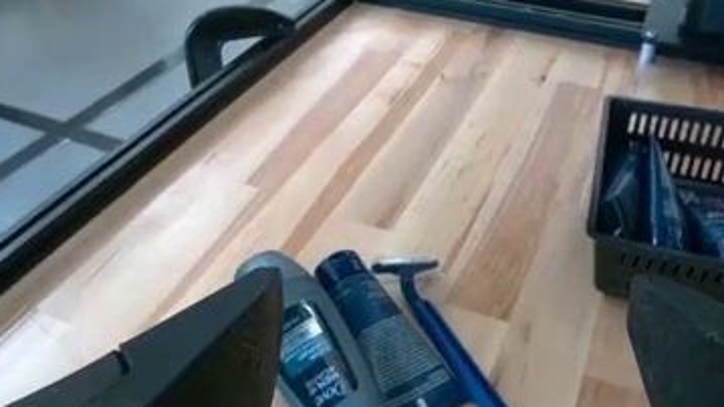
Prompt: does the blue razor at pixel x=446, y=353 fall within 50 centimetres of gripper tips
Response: Yep.

